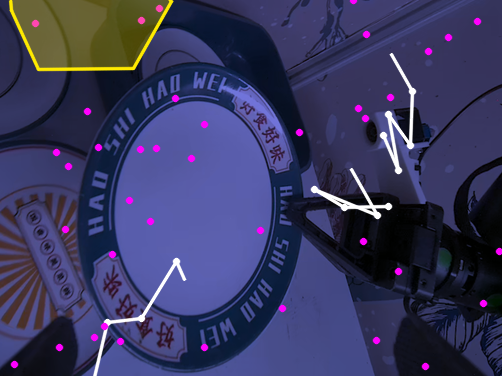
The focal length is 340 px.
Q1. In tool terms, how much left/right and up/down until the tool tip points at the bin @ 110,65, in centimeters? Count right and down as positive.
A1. [-11.6, -0.2]

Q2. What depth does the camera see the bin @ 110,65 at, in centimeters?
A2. 32.4

